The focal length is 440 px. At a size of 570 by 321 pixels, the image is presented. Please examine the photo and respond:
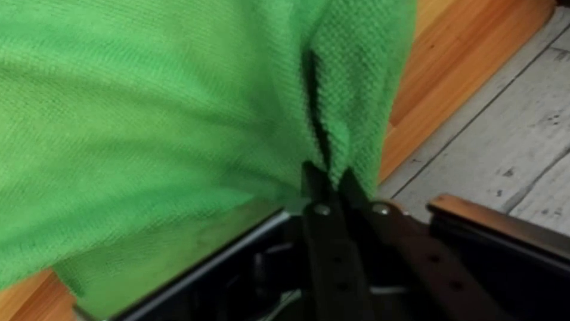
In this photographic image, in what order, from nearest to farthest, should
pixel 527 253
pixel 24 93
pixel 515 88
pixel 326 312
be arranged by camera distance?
pixel 326 312 < pixel 527 253 < pixel 24 93 < pixel 515 88

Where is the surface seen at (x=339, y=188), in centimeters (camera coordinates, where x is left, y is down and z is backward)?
(-1.8, 1.0, -15.0)

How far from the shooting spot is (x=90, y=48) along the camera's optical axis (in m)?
0.18

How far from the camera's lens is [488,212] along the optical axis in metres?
0.13

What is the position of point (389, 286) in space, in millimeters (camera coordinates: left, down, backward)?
(-26, 31, -113)

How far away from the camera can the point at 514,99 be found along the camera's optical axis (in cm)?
21.2

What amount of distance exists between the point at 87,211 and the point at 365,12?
0.16 metres

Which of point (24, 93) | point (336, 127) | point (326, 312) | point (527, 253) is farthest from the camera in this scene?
point (24, 93)

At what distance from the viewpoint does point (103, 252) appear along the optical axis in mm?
217

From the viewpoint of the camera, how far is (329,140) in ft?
0.52

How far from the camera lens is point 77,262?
0.22 meters

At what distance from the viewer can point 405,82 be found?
223mm

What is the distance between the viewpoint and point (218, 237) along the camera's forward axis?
0.375 ft

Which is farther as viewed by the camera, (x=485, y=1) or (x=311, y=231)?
(x=485, y=1)

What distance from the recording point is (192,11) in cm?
18.2

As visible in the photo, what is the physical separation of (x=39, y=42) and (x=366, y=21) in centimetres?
13.2

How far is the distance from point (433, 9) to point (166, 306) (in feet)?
0.60

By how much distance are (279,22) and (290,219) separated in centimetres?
6.8

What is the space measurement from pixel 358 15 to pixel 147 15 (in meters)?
0.09

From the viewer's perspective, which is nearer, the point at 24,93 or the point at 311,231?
the point at 311,231

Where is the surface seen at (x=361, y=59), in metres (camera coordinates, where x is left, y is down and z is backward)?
(-0.026, -0.035, -0.150)

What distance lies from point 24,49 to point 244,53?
0.296 feet

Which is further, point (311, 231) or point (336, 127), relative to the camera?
point (336, 127)
